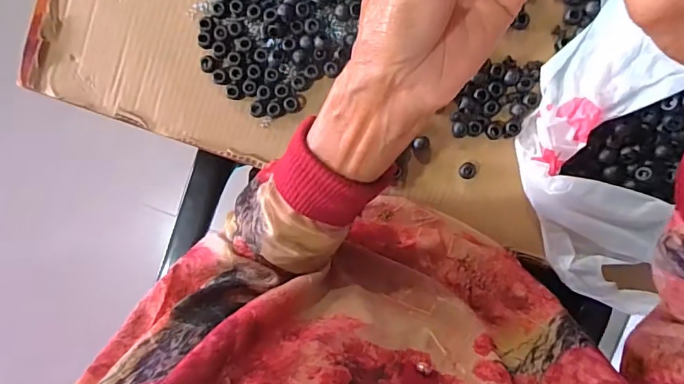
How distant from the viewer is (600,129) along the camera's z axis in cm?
39.1

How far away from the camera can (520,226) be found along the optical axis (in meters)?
0.44

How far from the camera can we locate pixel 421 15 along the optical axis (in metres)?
0.19

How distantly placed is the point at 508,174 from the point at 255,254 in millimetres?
247

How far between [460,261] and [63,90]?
1.312 feet

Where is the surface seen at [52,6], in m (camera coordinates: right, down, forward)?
(-0.269, -0.173, 0.432)

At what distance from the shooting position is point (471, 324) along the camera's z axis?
1.060ft

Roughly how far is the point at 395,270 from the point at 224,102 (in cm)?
22.1

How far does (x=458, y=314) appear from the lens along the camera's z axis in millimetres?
330

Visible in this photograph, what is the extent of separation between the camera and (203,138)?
44.0cm

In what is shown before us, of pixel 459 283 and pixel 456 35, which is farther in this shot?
pixel 459 283

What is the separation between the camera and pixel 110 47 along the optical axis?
0.43 meters

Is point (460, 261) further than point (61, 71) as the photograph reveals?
No

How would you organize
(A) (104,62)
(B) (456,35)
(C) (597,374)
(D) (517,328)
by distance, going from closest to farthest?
(B) (456,35) → (C) (597,374) → (D) (517,328) → (A) (104,62)

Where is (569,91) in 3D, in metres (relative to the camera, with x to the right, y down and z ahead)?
(0.196, -0.086, 0.399)

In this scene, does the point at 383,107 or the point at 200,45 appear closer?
the point at 383,107

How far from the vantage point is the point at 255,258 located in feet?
1.06

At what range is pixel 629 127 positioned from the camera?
38.5cm

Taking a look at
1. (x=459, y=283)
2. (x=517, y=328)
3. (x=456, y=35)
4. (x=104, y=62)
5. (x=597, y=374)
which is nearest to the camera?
(x=456, y=35)

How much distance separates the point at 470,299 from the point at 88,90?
39.4 cm

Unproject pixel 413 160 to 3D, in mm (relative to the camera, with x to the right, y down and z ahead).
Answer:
(67, -30, 433)

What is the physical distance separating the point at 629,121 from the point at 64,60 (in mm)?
508

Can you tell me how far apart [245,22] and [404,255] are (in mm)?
251
